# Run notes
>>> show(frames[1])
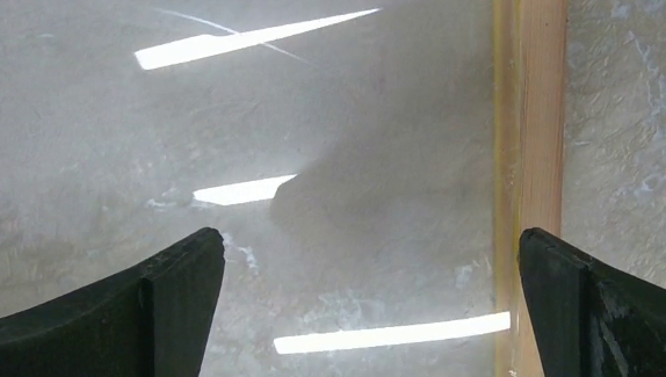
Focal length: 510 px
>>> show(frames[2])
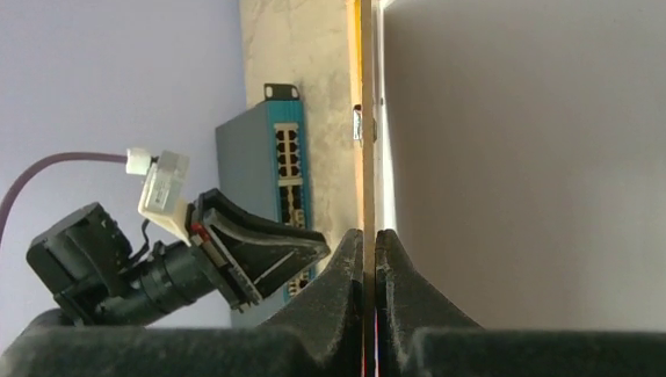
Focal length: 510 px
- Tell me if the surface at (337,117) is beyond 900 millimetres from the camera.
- nope
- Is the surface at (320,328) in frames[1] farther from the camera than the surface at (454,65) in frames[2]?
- nope
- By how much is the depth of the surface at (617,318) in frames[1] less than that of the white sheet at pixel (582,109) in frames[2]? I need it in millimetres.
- 158 millimetres
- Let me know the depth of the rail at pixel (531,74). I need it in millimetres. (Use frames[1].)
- ~176 millimetres
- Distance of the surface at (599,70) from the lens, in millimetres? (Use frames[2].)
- ~234 millimetres
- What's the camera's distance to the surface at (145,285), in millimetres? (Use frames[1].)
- ~104 millimetres
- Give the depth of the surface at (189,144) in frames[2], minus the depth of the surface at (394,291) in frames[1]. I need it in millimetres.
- 634 millimetres
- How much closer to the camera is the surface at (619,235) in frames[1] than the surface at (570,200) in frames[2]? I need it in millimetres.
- 69 millimetres
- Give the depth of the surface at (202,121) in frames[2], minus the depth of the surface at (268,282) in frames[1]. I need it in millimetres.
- 635 millimetres
